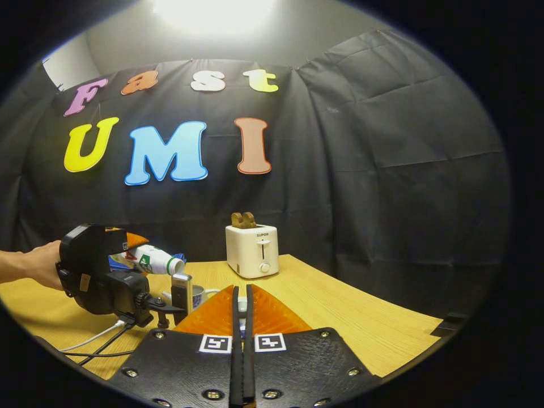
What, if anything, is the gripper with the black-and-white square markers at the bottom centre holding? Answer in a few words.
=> Nothing visible
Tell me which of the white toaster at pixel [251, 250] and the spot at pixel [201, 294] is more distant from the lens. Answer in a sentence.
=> In this photo, of the white toaster at pixel [251, 250] and the spot at pixel [201, 294], the more distant one is the white toaster.
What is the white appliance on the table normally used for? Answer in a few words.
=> Toasting bread
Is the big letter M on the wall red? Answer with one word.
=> No
